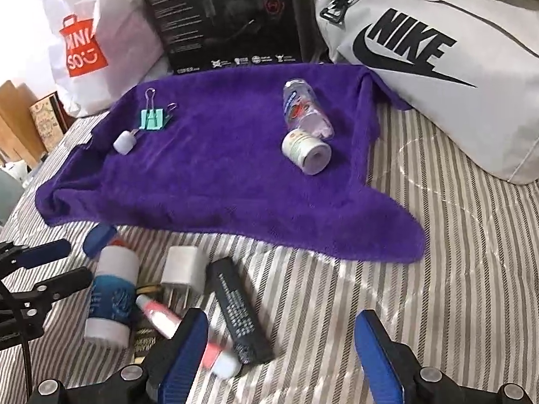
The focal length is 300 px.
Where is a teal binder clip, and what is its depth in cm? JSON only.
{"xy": [154, 116], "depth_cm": 32.4}
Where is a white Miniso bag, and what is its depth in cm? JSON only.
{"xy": [81, 48], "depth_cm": 29.0}
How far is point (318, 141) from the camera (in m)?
0.229
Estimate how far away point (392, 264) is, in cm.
19.6
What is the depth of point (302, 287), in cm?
20.0
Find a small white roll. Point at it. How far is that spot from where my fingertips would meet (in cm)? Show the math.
Where the fingertips would meet: at (284, 321), depth: about 12.9 cm
Small white roll: at (306, 147), depth: about 22.6 cm
Forward = object depth - fingertip depth = 22.6 - 12.9 = 9.7 cm
Right of the fingertips: about 1.8 cm
Down from the fingertips: about -10.8 cm
Straight-line distance = sqrt(forward^2 + right^2 + down^2) = sqrt(9.7^2 + 1.8^2 + (-10.8)^2) = 14.6 cm
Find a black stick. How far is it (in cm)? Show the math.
Position in the image: (239, 311)
Edge pixels: (224, 318), (252, 306)
Apparent size = sqrt((252 - 224)^2 + (318 - 306)^2) = 30 px
True size: about 2.0 cm
Distance = focal length * true size / apparent size = 300 * 2.0 / 30 = 20.0 cm
